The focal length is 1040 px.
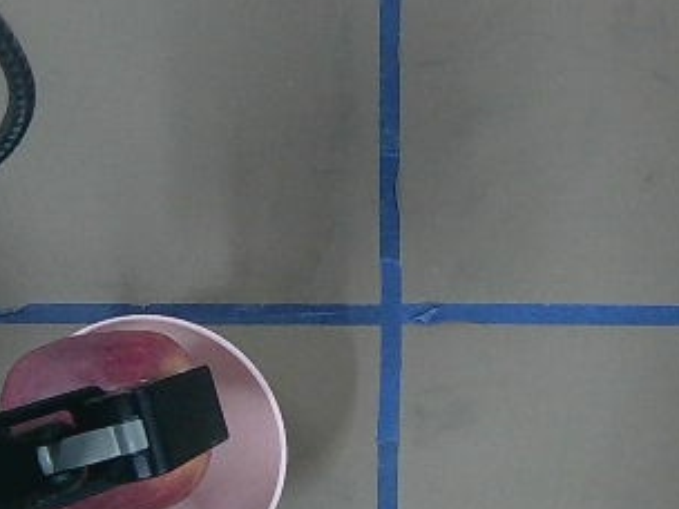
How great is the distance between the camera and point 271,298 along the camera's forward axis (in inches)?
19.73

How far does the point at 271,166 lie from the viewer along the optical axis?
499 millimetres

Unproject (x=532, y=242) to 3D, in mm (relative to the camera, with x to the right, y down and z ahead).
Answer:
(93, -6, 495)

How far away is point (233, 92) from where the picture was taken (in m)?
0.499

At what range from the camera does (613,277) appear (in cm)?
49.3

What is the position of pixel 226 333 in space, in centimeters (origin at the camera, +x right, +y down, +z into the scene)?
(-5.4, 3.8, 50.3)

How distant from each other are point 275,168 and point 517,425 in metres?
0.170

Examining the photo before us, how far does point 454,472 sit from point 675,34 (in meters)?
0.235

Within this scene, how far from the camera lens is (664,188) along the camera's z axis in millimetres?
491

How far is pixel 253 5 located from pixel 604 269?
20.8cm

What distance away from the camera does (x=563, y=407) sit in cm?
49.6

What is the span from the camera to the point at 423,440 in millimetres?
500

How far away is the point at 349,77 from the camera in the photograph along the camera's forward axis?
1.628ft

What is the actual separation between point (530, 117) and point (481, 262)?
7.3 centimetres

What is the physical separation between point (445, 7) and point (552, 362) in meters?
0.177

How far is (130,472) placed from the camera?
0.307 m

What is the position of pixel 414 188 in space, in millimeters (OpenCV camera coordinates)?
(36, -31, 496)

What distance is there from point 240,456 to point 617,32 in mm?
265
